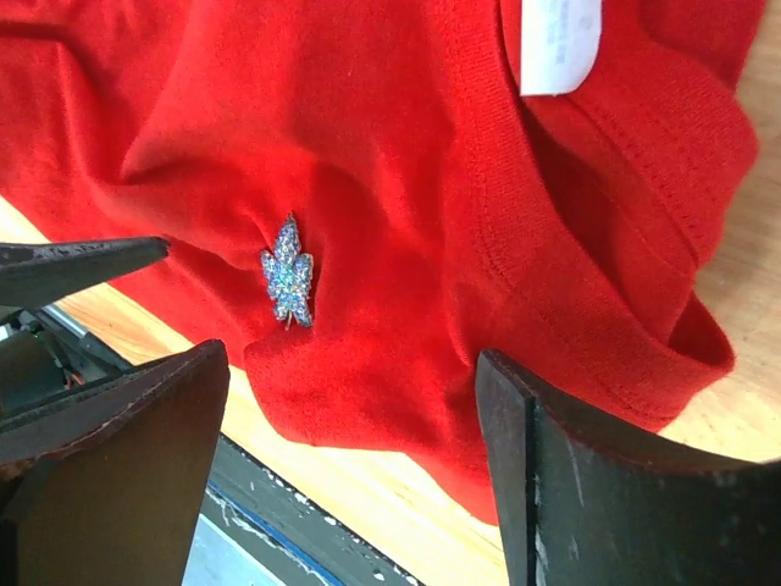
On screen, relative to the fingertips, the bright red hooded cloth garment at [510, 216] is higher.
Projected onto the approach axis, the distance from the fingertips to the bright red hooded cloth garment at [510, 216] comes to 1.4 cm.
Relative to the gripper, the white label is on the right.
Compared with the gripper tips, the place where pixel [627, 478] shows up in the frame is lower.
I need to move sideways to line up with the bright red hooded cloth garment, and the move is 4.0 cm right.
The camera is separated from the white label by 10.4 cm.
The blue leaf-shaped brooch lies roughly 4.7 cm from the fingertips.
